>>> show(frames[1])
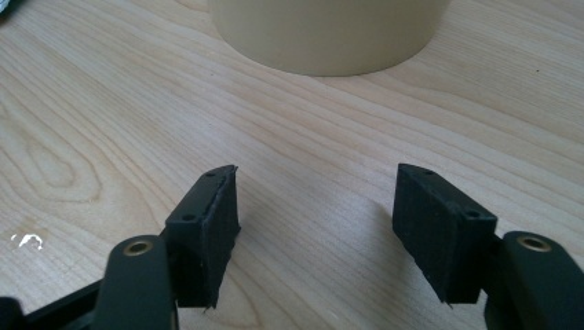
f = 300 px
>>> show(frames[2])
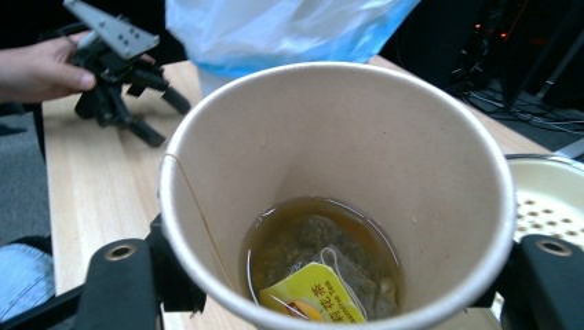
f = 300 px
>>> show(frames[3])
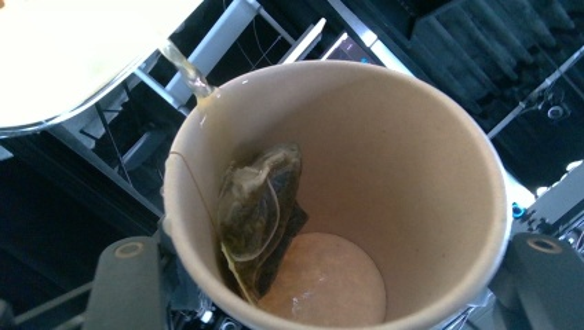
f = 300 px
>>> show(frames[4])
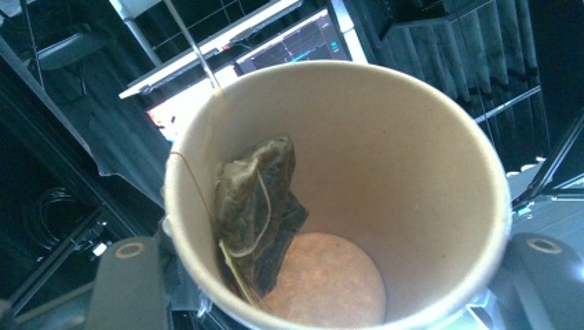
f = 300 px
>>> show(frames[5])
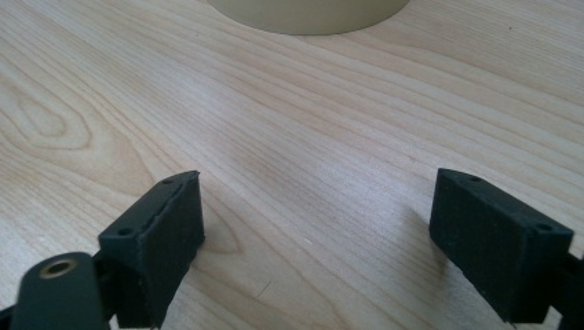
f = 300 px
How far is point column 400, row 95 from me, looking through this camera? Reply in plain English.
From where the picture was taken, point column 400, row 95 is about 13.1cm away.
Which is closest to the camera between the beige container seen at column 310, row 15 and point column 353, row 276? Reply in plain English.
From the camera's viewpoint, the closer of the beige container seen at column 310, row 15 and point column 353, row 276 is point column 353, row 276.
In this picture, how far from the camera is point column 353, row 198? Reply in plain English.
In camera coordinates, point column 353, row 198 has a depth of 10.7cm.
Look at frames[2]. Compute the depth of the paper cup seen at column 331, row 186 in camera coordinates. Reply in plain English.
From where the picture was taken, the paper cup seen at column 331, row 186 is about 14.8cm away.
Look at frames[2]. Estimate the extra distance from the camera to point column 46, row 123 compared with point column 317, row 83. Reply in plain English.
The additional distance from the camera to point column 46, row 123, beyond point column 317, row 83, is 30.5cm.
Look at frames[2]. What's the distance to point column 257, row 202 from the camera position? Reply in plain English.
The camera is separated from point column 257, row 202 by 13.6cm.
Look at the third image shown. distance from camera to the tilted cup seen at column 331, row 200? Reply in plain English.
The tilted cup seen at column 331, row 200 appears at a camera distance of 15.0cm.
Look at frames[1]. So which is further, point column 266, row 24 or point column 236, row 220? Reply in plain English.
In terms of distance to the camera, between point column 266, row 24 and point column 236, row 220 the larger belongs to point column 266, row 24.
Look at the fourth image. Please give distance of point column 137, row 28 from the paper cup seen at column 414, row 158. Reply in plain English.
The actual distance between point column 137, row 28 and the paper cup seen at column 414, row 158 is close to 197.2cm.
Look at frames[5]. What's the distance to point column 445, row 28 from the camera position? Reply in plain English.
The camera is separated from point column 445, row 28 by 15.3cm.
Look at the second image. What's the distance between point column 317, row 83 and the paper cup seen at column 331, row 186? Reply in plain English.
From point column 317, row 83 to the paper cup seen at column 331, row 186 it is 5.9cm.
